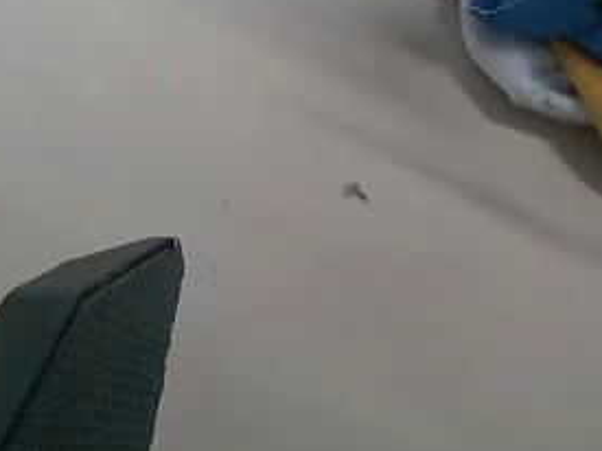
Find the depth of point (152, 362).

9.5 cm

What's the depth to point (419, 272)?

21.8 cm

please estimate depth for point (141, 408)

9.0 cm

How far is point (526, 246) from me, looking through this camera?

23.1 cm

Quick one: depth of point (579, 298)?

21.6 cm

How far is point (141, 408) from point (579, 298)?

15.4 cm

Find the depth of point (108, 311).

8.2 cm

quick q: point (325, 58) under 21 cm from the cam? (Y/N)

N

